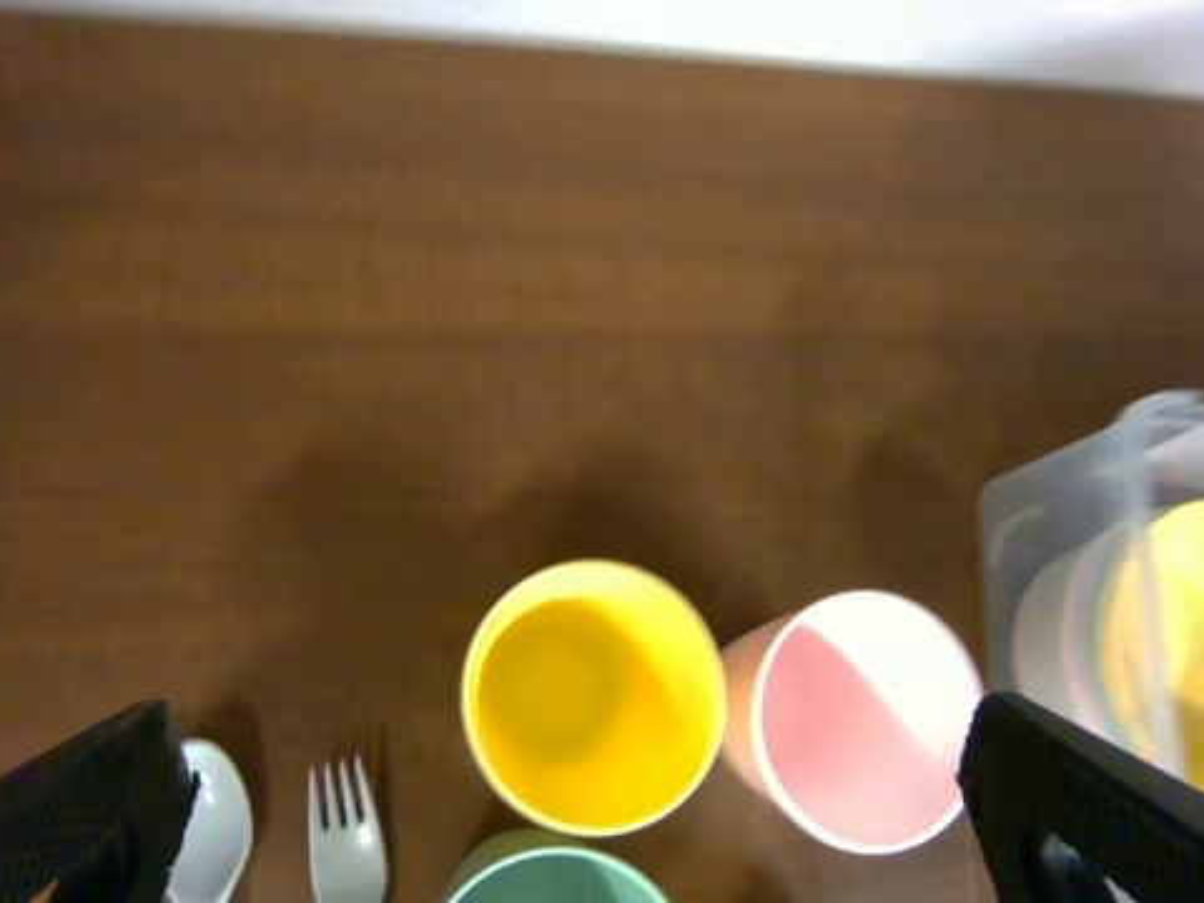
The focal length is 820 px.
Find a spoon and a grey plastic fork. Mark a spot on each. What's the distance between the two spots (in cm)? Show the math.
Spoon: pixel (216, 841), depth ≈ 27.7 cm
Grey plastic fork: pixel (344, 818), depth ≈ 29.1 cm
Difference in the image plane ≈ 4.0 cm
Depth difference = 29.1 - 27.7 = 1.4 cm
Distance = √(difference in the image plane² + depth difference²) = √(4.0² + 1.4²) = 4.2 cm
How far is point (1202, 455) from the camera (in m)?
0.314
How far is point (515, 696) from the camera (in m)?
0.310
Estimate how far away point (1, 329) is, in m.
0.316
